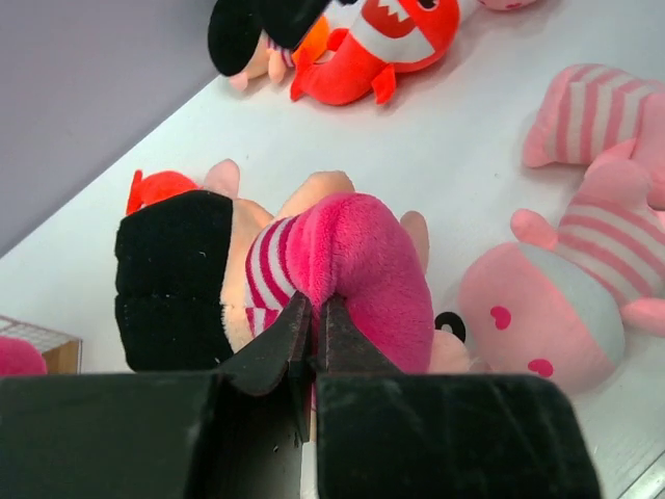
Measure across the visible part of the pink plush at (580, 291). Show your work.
Actual span ~ 12.0 cm
Edge pixels: (527, 210), (622, 355)
Span in pixels = sqrt((622 - 527)**2 + (355 - 210)**2) = 173 px
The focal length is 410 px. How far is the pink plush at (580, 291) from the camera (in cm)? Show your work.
Distance from the camera = focal length * actual span / span in pixels = 410 * 12.0 / 173 = 28.4 cm
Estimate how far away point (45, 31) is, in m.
0.491
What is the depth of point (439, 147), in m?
0.445
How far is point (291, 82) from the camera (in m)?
0.575
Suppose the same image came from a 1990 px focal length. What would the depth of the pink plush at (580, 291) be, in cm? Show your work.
Distance from the camera = focal length * actual span / span in pixels = 1990 * 12.0 / 173 = 138.0 cm
